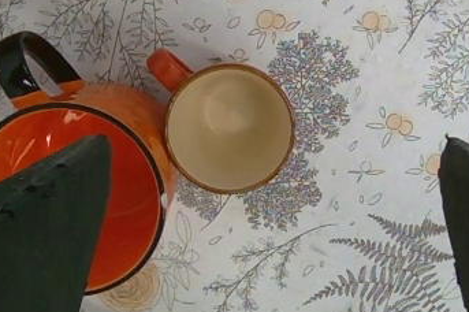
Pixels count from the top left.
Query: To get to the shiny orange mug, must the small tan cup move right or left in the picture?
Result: left
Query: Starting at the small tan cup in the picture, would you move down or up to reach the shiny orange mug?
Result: down
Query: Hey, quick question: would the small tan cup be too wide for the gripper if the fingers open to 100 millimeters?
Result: no
